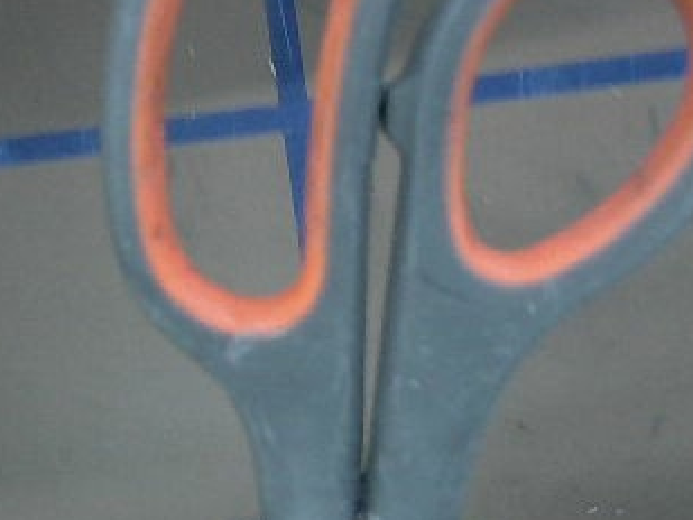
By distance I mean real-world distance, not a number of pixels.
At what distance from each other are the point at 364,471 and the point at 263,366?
0.074 ft

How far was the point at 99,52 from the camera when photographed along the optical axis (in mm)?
345

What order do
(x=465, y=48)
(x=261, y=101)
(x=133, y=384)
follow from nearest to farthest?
(x=465, y=48) < (x=261, y=101) < (x=133, y=384)

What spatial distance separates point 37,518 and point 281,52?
201 millimetres

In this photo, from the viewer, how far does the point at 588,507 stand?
0.40 meters

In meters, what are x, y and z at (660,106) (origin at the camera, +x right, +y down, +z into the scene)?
(0.105, -0.052, 0.356)

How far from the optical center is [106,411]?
0.39m

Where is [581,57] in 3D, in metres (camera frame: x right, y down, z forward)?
(0.078, -0.068, 0.350)

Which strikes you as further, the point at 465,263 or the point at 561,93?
the point at 561,93

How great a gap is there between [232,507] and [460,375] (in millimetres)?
280

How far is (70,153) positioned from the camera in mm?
356

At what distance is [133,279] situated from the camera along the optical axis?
0.432 feet

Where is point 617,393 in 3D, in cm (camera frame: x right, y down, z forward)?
(9.7, 4.8, 38.7)

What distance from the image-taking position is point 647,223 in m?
0.13

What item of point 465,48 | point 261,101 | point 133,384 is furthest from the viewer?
point 133,384

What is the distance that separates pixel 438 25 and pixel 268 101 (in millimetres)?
233

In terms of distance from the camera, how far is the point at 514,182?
0.36 metres

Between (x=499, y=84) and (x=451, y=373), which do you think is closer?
(x=451, y=373)

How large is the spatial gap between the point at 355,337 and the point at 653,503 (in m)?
0.30

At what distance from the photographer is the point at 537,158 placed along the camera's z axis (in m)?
0.36

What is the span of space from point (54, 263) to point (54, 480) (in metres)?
0.09

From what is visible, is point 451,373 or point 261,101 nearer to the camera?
point 451,373

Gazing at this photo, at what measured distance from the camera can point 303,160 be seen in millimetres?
359
